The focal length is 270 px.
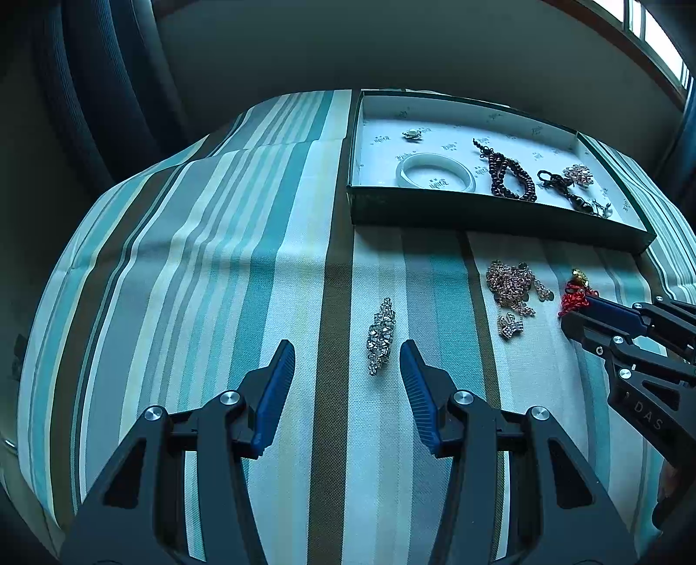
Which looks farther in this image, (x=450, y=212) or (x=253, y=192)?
(x=253, y=192)

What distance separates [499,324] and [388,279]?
74 millimetres

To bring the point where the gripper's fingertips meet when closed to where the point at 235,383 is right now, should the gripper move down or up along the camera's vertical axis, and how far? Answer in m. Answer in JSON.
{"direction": "down", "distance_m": 0.022}

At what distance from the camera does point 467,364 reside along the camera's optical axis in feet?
0.428

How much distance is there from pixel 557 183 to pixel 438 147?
136mm

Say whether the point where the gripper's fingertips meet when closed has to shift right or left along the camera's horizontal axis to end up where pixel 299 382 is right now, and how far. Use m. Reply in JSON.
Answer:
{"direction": "left", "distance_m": 0.025}

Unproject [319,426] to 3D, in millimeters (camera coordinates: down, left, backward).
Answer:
(72, 14, -119)

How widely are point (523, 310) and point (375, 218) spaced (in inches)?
4.62

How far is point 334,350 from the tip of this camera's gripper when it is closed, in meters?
0.012

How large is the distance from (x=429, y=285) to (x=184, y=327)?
0.160 metres

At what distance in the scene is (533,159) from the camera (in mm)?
239

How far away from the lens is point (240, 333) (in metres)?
0.148

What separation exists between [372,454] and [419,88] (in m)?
0.779

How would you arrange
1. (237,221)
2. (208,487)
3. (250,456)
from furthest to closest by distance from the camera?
1. (237,221)
2. (250,456)
3. (208,487)

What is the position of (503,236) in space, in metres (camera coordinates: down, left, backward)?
(-0.034, -0.118, -0.177)

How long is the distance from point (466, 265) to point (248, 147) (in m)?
0.300

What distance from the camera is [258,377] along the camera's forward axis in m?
0.090

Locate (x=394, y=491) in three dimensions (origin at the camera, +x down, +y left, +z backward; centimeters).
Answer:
(10.1, -2.2, -9.8)

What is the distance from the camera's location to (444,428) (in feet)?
0.222

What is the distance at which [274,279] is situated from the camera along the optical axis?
0.167 metres

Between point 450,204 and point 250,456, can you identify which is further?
point 450,204

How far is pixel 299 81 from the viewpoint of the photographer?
0.563 metres

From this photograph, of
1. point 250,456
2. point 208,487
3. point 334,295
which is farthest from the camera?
point 334,295

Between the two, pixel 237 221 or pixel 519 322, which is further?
pixel 237 221

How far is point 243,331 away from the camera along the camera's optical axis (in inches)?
5.85

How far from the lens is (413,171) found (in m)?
0.220

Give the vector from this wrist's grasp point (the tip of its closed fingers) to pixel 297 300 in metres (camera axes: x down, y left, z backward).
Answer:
(-0.023, 0.030, -0.028)
